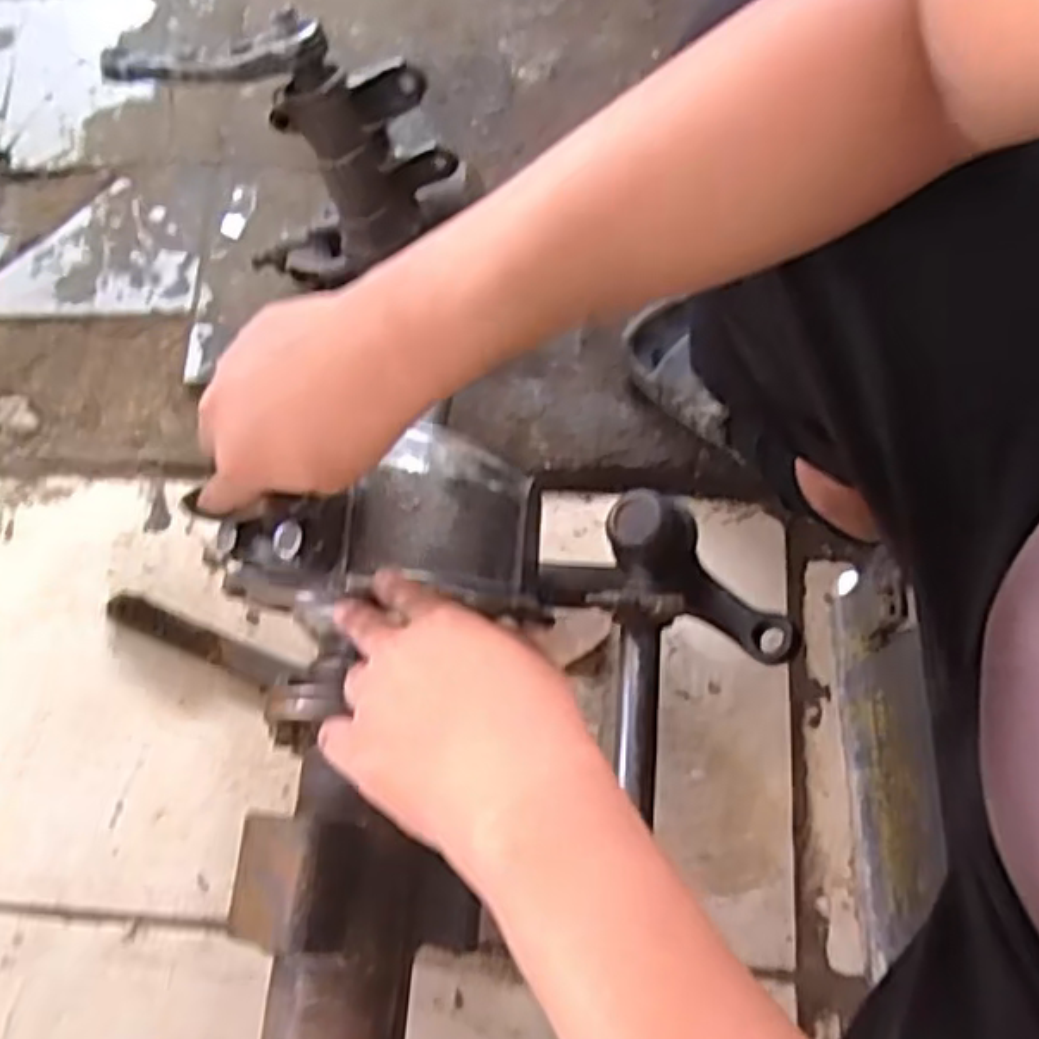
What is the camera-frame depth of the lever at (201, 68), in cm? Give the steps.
Opposite edges: (109, 81), (328, 41)
Real span parallel to the image plane: about 17.4 cm
Apparent span = sqrt((328 - 109)^2 + (81 - 41)^2) = 223 px
Focal length: about 990 px
Distance = focal length * real span / apparent span = 990 * 17.4 / 223 = 77.2 cm
